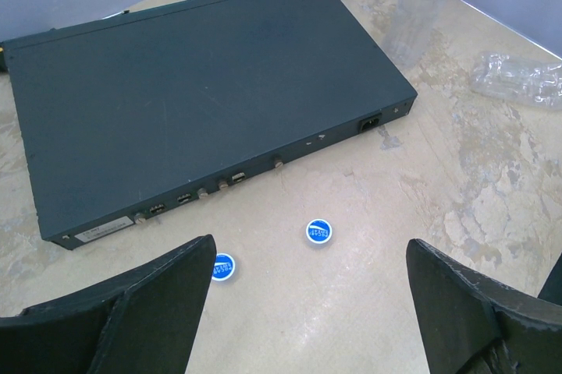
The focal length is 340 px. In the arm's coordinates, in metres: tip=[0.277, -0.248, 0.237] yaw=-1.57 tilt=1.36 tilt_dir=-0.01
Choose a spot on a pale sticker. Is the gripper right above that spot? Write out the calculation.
Pale sticker: at (95, 233)
Spot straight below the gripper: (302, 320)
Offset right in the image ≈ -0.218 m
Offset up in the image ≈ 0.077 m
Image right, in the arm's axes = (cos(yaw), sin(yaw)) = (cos(-1.57), sin(-1.57)) = (0.001, -1.000)
Image up, in the arm's axes = (-sin(yaw), cos(yaw)) = (1.000, 0.001)
Move = offset right × image right + offset up × image up = -0.218 × (0.001, -1.000) + 0.077 × (1.000, 0.001) = (0.077, 0.218) m
New position = tip + move = (0.277, -0.248) + (0.077, 0.218) = (0.354, -0.030) m
Length of the move = √(0.077² + 0.218²) = 0.231 m
Lined up (within 0.02 m)? 0.231 ≥ 0.02, so no
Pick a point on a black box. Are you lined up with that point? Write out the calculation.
Black box: at (178, 95)
Spot straight below the gripper: (302, 320)
Offset right in the image ≈ -0.160 m
Offset up in the image ≈ 0.244 m
Image right, in the arm's axes = (cos(yaw), sin(yaw)) = (cos(-1.57), sin(-1.57)) = (0.001, -1.000)
Image up, in the arm's axes = (-sin(yaw), cos(yaw)) = (1.000, 0.001)
Move = offset right × image right + offset up × image up = -0.160 × (0.001, -1.000) + 0.244 × (1.000, 0.001) = (0.244, 0.160) m
New position = tip + move = (0.277, -0.248) + (0.244, 0.160) = (0.521, -0.088) m
Length of the move = √(0.244² + 0.160²) = 0.292 m
Lined up (within 0.02 m)? 0.292 ≥ 0.02, so no
